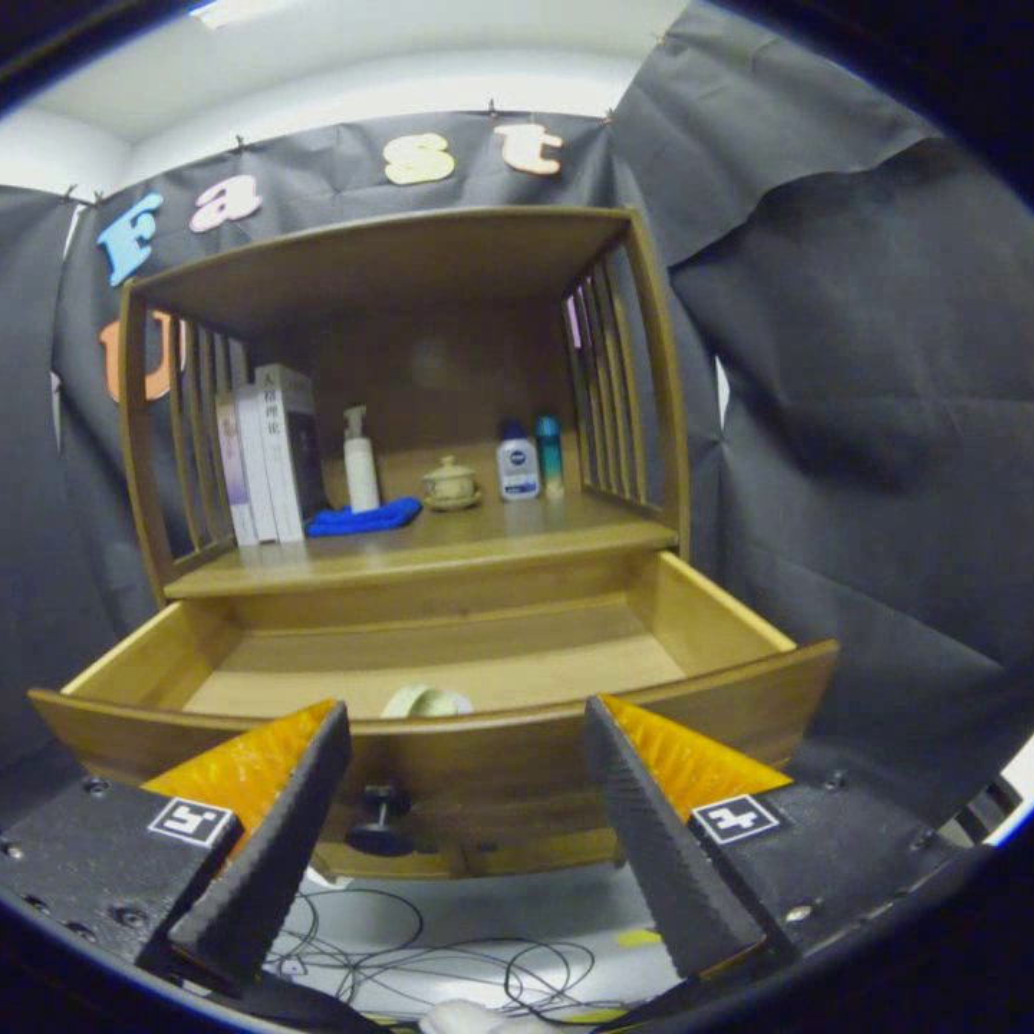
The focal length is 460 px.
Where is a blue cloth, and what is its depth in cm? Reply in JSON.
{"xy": [391, 514], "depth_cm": 62.2}
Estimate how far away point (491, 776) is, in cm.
19.8
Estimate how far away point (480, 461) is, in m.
0.734
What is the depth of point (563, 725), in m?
0.191
